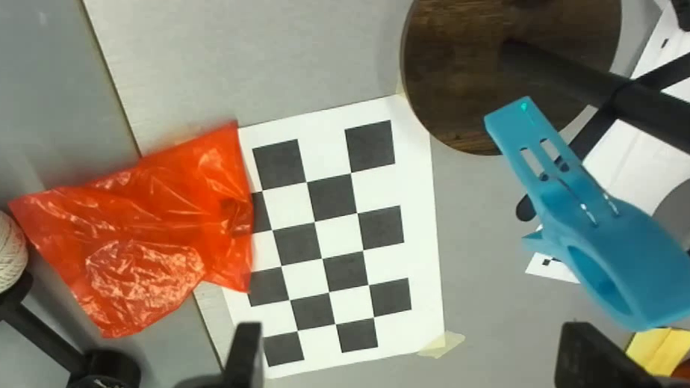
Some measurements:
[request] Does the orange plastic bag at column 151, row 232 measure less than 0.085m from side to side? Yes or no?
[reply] No.
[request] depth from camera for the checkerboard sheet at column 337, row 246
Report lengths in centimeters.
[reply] Approximately 52.2cm.
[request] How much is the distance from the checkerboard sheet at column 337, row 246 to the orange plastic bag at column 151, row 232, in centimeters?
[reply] Close to 17.1cm.
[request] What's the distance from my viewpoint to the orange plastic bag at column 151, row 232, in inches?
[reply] Maybe 18.9in.
